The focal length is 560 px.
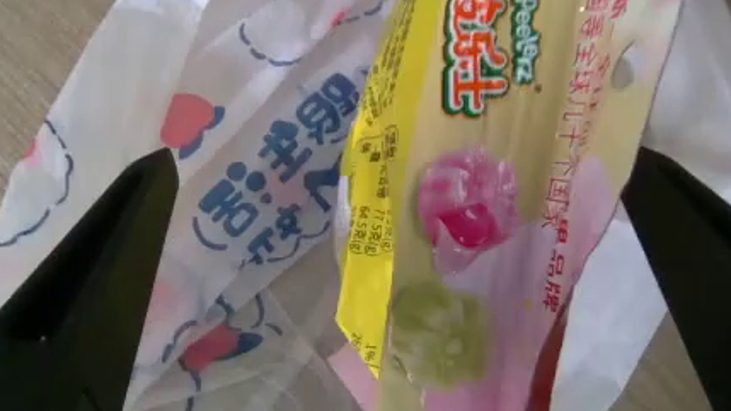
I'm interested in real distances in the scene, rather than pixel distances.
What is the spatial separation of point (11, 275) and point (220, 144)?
9.2 cm

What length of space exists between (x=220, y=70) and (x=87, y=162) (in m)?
0.06

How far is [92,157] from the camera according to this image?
0.21 metres

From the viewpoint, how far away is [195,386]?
9.84 inches

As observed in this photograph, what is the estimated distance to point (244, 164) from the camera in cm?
23.9

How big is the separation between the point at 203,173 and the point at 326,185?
5.4 centimetres

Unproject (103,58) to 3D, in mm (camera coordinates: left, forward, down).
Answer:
(103, 213, -58)

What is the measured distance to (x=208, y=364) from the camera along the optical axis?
250 millimetres

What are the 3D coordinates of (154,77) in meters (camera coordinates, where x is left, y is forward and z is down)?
(0.085, 0.220, -0.052)

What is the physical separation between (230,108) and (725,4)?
0.23m

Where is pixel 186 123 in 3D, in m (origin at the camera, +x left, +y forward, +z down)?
(0.075, 0.229, -0.034)

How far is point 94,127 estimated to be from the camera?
21.1cm

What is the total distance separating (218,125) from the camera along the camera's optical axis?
0.23 m

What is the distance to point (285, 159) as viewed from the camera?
0.24m

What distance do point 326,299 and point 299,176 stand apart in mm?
57

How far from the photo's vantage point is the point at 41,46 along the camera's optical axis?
0.25 metres

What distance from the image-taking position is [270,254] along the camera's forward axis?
245 mm

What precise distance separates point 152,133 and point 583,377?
0.667 feet
